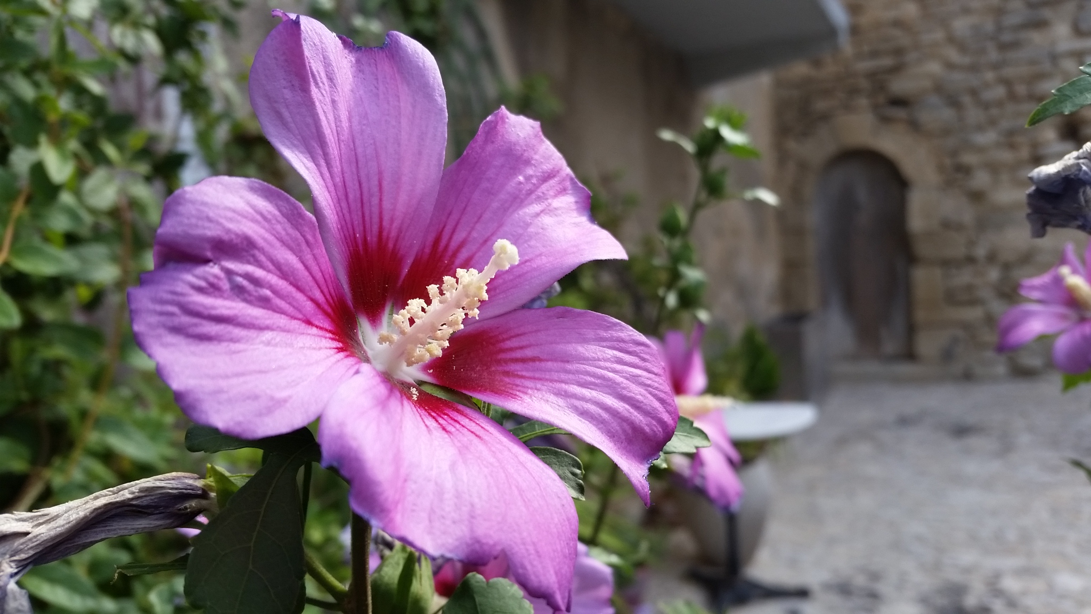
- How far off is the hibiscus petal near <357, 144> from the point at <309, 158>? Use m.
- They're about 0.009 metres apart.
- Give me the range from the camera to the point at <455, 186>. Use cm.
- Estimated at 18.1 centimetres.
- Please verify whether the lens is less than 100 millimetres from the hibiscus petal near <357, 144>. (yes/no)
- no
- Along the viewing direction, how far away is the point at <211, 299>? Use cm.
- Approximately 14.8 centimetres.
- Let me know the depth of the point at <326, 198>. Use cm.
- The camera is 16.7 centimetres from the point at <326, 198>.
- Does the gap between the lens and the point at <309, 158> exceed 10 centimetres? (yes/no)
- yes
